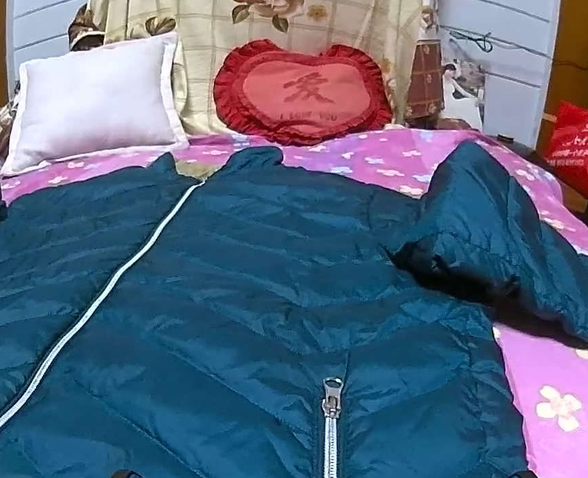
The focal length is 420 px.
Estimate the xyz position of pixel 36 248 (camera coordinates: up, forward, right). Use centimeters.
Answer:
(0.7, 37.6, -26.2)

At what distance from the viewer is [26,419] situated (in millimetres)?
179

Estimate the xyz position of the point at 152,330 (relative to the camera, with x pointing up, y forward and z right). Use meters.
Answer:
(-0.055, 0.256, -0.091)

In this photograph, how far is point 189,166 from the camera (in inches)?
24.49

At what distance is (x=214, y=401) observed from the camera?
202mm

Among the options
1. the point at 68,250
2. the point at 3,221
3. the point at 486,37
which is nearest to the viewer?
the point at 68,250

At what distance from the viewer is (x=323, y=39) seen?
110.1 centimetres

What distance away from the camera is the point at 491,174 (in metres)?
0.370

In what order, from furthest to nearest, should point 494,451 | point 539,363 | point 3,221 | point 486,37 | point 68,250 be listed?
1. point 486,37
2. point 3,221
3. point 68,250
4. point 539,363
5. point 494,451

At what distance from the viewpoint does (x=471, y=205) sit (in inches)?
12.37

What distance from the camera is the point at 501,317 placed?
0.320 meters

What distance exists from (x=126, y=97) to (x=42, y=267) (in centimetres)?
67.2

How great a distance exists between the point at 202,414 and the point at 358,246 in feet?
0.782

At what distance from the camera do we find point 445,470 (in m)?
0.167

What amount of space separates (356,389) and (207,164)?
1.625 feet

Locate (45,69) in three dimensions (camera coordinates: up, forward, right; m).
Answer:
(0.480, 0.887, -0.622)

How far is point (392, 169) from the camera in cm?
73.7

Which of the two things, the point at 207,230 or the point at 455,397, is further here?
the point at 207,230

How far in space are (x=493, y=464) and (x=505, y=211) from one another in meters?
0.238

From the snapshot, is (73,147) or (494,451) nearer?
(494,451)

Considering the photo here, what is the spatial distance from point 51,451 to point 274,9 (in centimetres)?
115.1

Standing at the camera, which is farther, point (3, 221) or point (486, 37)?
point (486, 37)

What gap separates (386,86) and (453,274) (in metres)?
0.904
